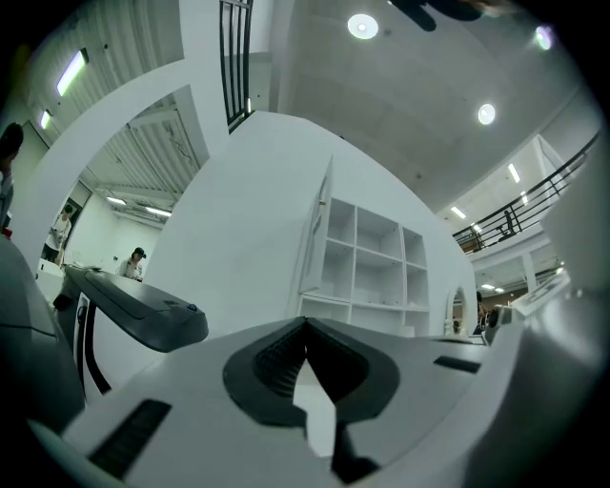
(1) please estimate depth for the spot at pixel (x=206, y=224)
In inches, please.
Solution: The spot at pixel (x=206, y=224) sits about 39.1 inches away.
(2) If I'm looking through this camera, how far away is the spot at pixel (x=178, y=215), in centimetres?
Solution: Estimated at 96.8 centimetres.
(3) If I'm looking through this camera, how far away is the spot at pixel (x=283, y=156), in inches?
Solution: I'd estimate 55.9 inches.
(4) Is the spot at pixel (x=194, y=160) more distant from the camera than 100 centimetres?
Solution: yes
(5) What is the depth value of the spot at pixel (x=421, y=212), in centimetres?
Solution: The depth is 161.7 centimetres.
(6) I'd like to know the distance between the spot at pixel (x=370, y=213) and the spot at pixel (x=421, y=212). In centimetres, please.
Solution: ~129.9 centimetres
